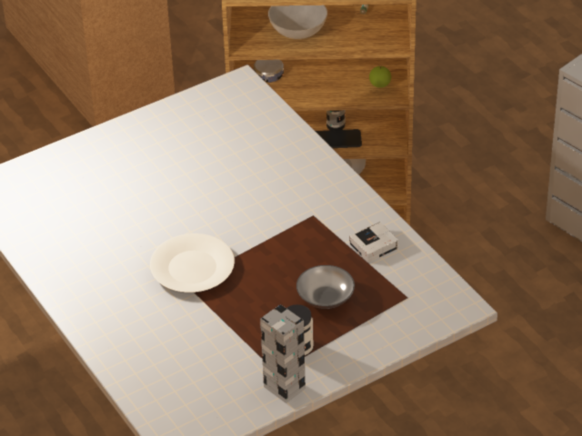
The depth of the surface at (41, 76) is 6.32m.
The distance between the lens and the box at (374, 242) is 4.35m.
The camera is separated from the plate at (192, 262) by 4.34m.
